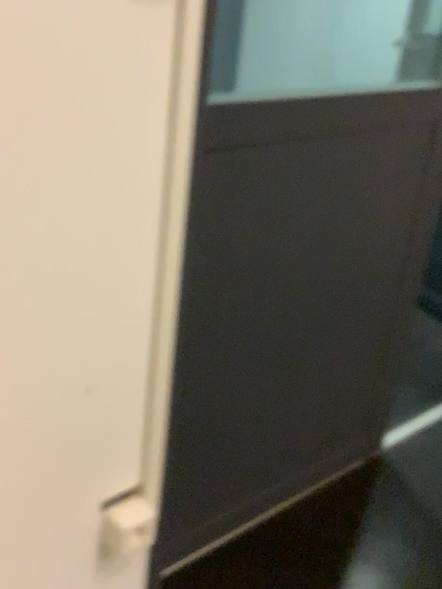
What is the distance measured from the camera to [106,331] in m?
1.14

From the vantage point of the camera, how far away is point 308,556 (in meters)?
1.78

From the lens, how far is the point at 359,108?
58.2 inches

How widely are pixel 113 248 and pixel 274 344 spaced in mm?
652

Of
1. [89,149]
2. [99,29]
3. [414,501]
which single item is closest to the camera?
[99,29]

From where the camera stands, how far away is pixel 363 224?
168cm

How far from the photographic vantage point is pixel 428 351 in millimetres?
2741

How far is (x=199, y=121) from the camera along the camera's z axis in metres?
1.11

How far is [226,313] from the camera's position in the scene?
149cm

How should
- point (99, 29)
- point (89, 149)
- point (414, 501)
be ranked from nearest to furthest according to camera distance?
point (99, 29) → point (89, 149) → point (414, 501)

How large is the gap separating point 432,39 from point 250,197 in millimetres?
638

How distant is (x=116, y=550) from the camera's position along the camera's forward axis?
1.35m

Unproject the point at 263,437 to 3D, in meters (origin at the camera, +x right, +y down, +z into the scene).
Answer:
(0.10, 0.33, 1.76)

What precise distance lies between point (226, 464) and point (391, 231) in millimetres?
670

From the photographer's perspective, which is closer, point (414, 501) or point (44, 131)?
point (44, 131)

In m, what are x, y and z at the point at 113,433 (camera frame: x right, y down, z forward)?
(-0.18, 0.23, 1.24)

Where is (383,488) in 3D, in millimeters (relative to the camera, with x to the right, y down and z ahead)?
(442, 525, 2034)

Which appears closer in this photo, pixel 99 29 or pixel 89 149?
pixel 99 29

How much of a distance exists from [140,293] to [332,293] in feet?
2.25

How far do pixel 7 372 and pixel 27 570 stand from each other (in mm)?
392

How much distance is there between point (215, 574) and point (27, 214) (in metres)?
1.08

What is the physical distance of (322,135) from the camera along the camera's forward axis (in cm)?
146
